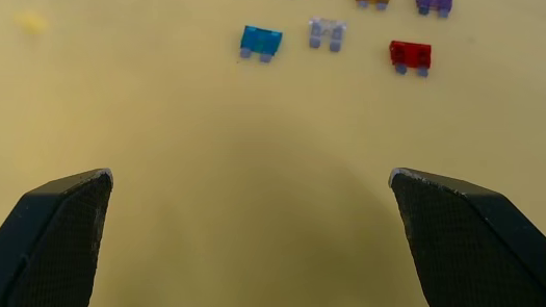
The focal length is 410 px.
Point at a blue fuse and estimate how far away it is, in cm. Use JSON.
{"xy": [258, 41], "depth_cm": 19.8}
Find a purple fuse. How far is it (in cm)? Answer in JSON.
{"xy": [438, 0], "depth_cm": 21.3}
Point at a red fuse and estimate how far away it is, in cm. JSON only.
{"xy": [408, 54], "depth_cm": 19.1}
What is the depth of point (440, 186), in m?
0.081
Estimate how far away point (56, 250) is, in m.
0.069
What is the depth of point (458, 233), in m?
0.075
